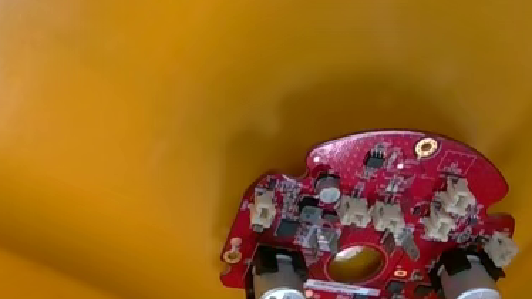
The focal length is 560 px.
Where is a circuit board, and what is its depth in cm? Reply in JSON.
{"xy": [399, 207], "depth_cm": 17.2}
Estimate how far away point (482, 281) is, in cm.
17.5
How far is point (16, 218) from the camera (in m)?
0.185
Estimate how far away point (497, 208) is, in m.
0.191
